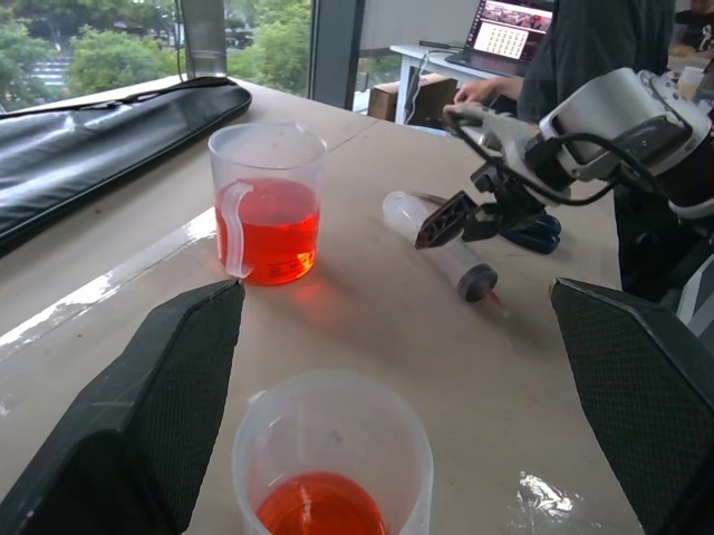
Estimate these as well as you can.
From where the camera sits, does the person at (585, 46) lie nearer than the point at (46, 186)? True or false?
false
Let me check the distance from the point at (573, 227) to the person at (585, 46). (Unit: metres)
0.584 metres
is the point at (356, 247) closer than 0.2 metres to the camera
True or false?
false
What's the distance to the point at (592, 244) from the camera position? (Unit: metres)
0.469 metres
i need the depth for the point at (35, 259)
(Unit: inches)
12.2 inches
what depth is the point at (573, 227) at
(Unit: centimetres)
49.7 centimetres
